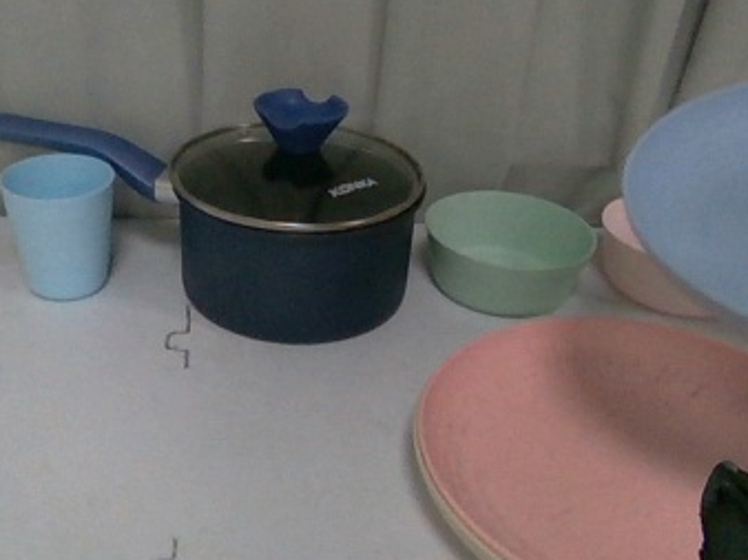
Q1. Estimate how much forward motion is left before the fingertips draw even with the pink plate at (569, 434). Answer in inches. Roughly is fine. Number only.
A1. 12

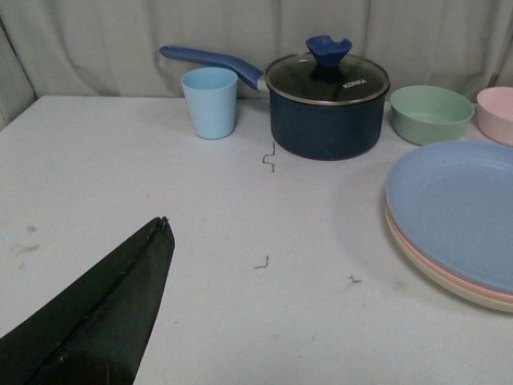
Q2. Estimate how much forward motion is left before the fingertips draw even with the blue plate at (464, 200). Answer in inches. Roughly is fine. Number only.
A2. 12

